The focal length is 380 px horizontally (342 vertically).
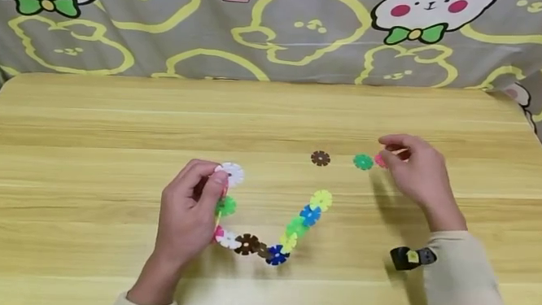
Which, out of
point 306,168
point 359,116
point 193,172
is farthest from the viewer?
point 359,116

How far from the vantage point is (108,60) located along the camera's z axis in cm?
68.3

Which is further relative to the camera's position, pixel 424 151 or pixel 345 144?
pixel 345 144

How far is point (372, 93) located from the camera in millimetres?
753

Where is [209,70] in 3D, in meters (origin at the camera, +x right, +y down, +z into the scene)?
(-0.121, -0.177, 0.719)

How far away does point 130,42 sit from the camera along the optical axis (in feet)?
2.125

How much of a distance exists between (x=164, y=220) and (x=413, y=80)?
575mm

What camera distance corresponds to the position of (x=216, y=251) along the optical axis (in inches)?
21.50

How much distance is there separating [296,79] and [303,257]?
368 millimetres

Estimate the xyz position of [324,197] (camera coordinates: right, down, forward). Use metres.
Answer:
(0.066, 0.061, 0.484)

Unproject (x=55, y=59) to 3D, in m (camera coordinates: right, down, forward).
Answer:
(-0.403, -0.193, 0.672)

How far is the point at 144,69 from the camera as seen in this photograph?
2.310ft

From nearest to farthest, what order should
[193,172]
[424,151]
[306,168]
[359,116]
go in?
[193,172]
[424,151]
[306,168]
[359,116]

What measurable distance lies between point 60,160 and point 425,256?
0.554 metres

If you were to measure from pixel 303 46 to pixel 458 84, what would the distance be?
34.1cm

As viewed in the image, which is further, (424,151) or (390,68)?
(390,68)

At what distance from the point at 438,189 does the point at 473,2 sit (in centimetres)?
36.2

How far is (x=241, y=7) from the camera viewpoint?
0.576 metres

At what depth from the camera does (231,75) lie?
0.725 metres

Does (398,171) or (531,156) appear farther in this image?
(531,156)

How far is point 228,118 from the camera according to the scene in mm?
676

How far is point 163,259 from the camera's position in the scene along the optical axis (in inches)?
15.57

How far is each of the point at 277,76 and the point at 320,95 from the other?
94 millimetres
